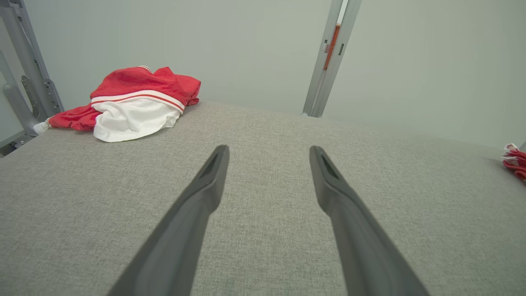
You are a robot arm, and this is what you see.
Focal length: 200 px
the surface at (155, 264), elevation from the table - 5.1 inches.
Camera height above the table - 7.5 inches.
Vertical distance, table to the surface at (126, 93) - 1.4 inches.
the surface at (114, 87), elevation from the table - 1.6 inches.
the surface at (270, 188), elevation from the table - 0.0 inches.
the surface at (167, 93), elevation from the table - 1.5 inches.
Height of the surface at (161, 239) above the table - 5.1 inches.
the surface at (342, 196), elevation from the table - 5.3 inches.
